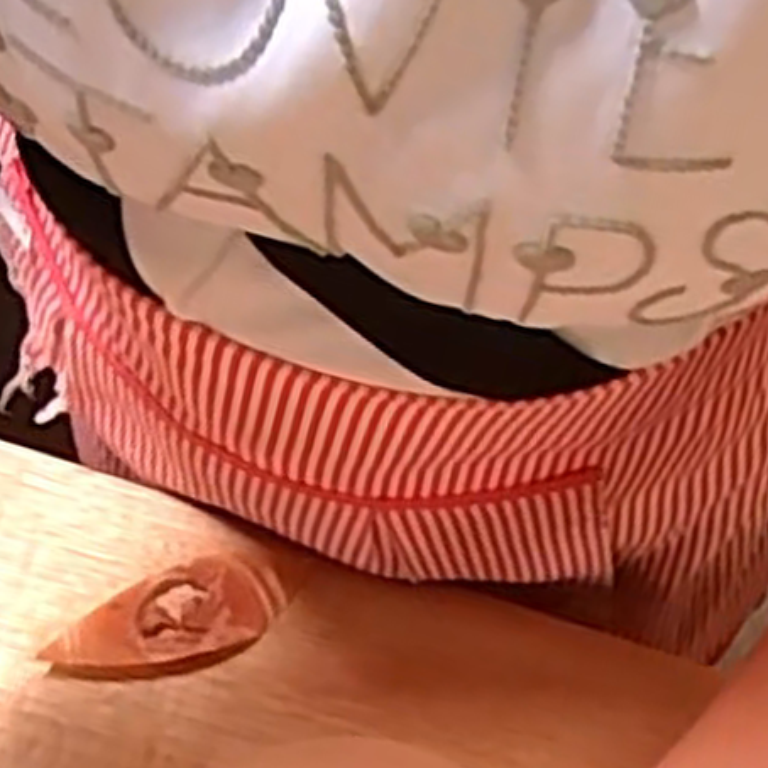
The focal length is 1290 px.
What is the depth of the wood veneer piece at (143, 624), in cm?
51.9
